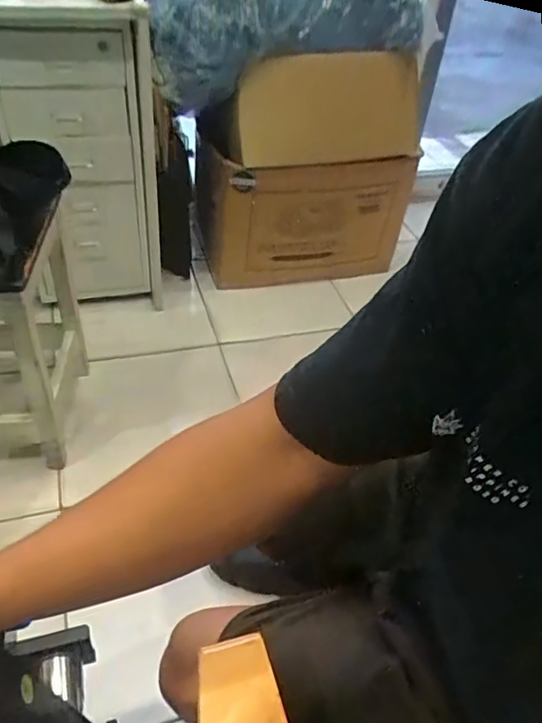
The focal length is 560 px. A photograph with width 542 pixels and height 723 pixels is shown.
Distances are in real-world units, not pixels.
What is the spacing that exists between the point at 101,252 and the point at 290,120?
0.586 m

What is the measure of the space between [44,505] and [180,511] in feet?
2.762

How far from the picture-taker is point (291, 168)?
1.384 m

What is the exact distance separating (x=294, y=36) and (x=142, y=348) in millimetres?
822

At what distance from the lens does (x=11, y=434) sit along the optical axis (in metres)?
1.084

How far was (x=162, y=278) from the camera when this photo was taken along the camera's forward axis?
1689 millimetres

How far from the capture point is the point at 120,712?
81.2 cm

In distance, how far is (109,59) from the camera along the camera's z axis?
1.092 m

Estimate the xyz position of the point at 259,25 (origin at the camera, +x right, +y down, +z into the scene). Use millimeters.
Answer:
(-27, -763, 1263)

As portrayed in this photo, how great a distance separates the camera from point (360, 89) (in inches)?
53.60

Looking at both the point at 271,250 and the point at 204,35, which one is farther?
the point at 271,250

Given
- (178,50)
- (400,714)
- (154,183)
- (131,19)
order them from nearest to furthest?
(400,714) < (131,19) < (178,50) < (154,183)

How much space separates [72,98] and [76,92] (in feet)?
0.046

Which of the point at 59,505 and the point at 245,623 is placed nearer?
the point at 245,623

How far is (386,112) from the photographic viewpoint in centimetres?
144.8

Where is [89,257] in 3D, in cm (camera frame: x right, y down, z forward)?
(-46.9, -26.8, 143.9)

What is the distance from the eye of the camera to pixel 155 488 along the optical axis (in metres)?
0.350

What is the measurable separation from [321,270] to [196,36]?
69.8 cm

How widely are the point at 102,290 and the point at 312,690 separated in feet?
4.285

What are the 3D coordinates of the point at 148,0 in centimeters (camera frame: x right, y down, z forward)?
(-23.9, -70.4, 108.4)

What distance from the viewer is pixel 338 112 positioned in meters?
1.367

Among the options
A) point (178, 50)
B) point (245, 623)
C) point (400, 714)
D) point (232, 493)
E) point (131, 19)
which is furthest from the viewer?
point (178, 50)

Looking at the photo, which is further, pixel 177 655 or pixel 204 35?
pixel 204 35
